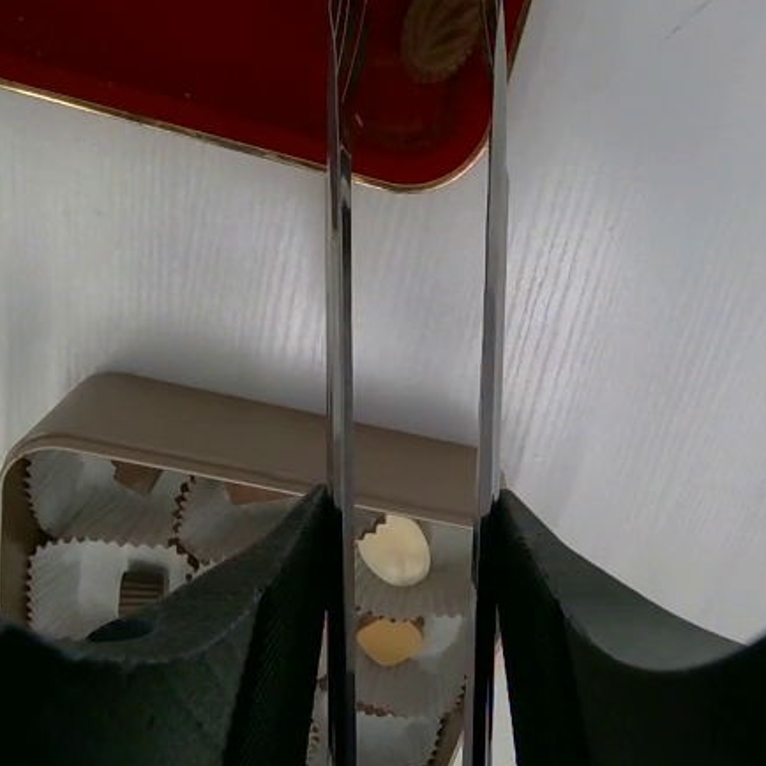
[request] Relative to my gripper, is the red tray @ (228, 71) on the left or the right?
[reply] left
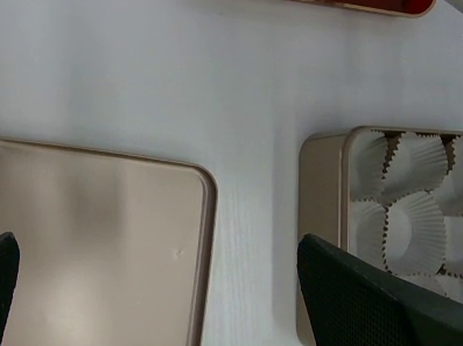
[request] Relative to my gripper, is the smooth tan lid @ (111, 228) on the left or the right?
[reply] left
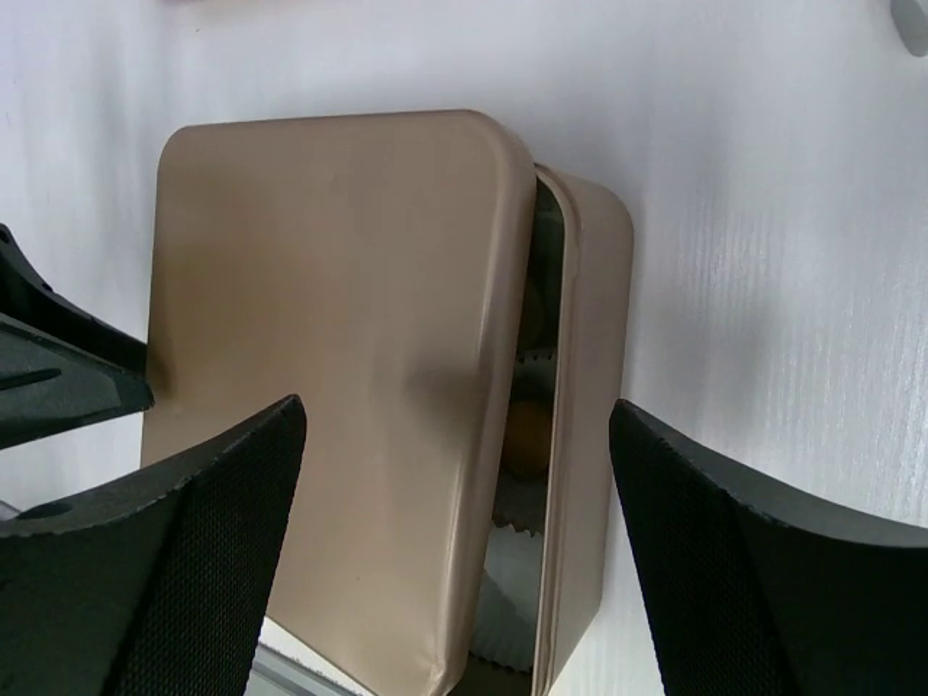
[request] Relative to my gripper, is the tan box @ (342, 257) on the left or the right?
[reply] left
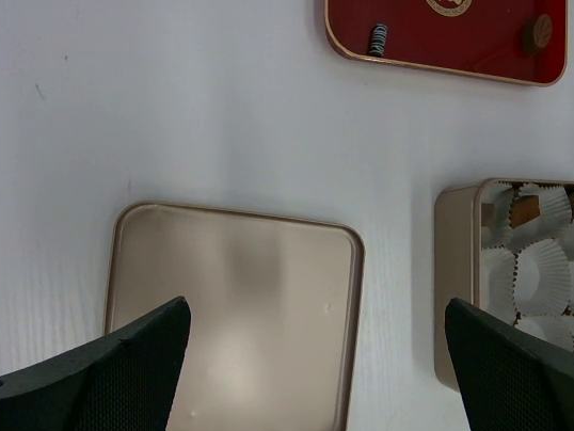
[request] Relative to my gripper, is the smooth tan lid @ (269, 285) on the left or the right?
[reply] left
